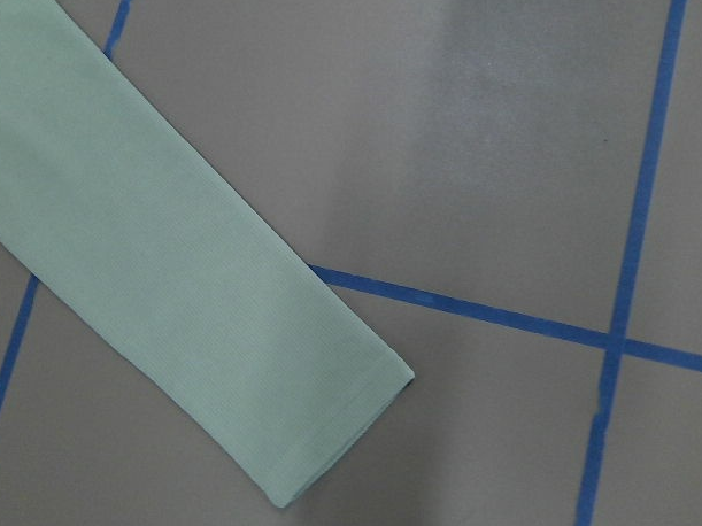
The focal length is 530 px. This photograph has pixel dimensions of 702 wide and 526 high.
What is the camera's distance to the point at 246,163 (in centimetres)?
38.4

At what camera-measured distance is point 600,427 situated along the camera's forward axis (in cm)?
32.7

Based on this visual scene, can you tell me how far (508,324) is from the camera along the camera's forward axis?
34.3 cm

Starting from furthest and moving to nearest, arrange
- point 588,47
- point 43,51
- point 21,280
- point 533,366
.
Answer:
point 43,51 → point 21,280 → point 588,47 → point 533,366

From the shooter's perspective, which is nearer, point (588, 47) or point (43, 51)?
point (588, 47)

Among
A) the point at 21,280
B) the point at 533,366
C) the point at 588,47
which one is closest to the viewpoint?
the point at 533,366

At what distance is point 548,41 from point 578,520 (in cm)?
31.2

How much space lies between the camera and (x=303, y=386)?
1.163 feet

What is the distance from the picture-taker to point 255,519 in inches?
13.65

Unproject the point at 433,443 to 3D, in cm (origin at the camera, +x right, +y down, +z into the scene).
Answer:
(5.3, 11.5, 33.9)

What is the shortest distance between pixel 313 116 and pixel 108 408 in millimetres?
251

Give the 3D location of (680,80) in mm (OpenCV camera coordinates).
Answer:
(219, -121, 350)

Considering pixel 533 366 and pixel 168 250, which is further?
pixel 168 250

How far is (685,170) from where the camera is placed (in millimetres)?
341

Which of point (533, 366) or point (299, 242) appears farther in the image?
point (299, 242)

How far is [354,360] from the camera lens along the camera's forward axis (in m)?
0.352

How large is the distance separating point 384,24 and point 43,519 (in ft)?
1.388

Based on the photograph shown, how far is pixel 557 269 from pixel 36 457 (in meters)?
0.379

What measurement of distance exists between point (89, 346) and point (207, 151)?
16.4 centimetres

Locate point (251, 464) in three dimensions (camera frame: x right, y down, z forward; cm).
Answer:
(-6.6, 13.3, 35.2)

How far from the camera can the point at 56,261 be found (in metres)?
0.391

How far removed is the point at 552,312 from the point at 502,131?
126mm

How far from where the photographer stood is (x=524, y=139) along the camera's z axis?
35.8 cm
